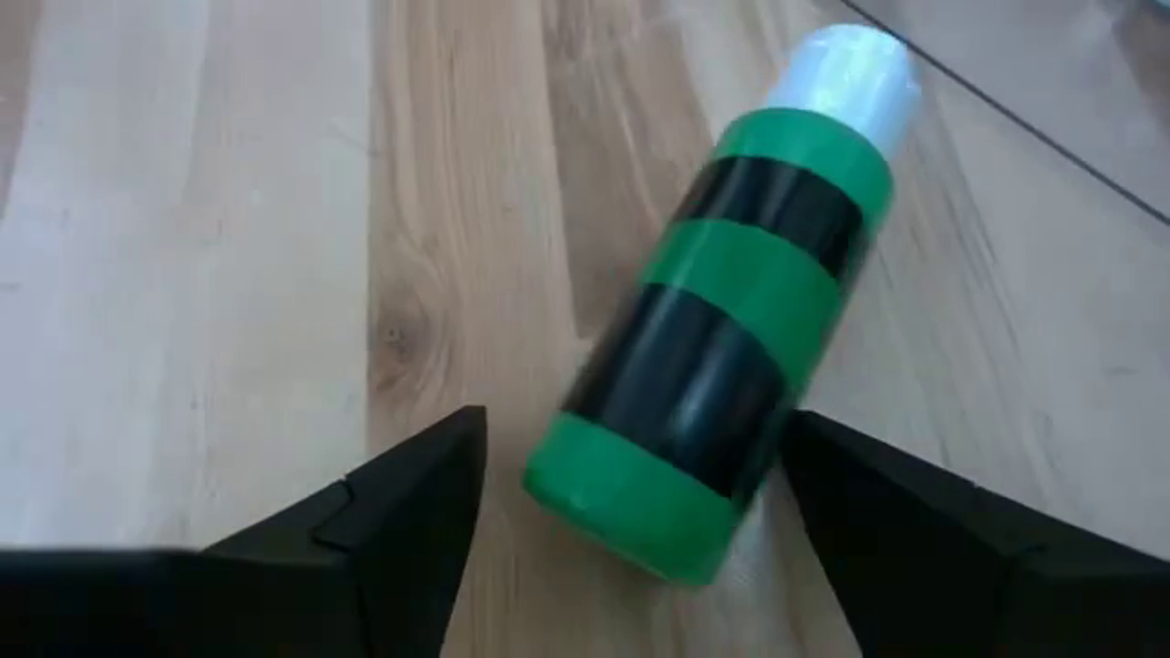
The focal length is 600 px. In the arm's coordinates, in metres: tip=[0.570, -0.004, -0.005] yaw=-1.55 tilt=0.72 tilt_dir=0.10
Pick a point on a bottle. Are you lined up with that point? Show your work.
Bottle: pixel (651, 457)
Spot straight below the gripper: (644, 431)
Offset right in the picture ≈ 0.001 m
Offset up in the picture ≈ -0.008 m
Picture right, in the arm's axes = (cos(yaw), sin(yaw)) = (cos(-1.55), sin(-1.55)) = (0.021, -1.000)
Picture up, in the arm's axes = (-sin(yaw), cos(yaw)) = (1.000, 0.021)
Move = offset right * picture right + offset up * picture up = 0.001 * (0.021, -1.000) + (-0.008) * (1.000, 0.021) = (-0.008, -0.001) m
New position = tip + move = (0.570, -0.004) + (-0.008, -0.001) = (0.562, -0.005) m
Length of the move = sqrt((-0.008)^2 + (-0.001)^2) = 0.008 m
Lined up (within 0.02 m)? 0.008 < 0.02, so yes
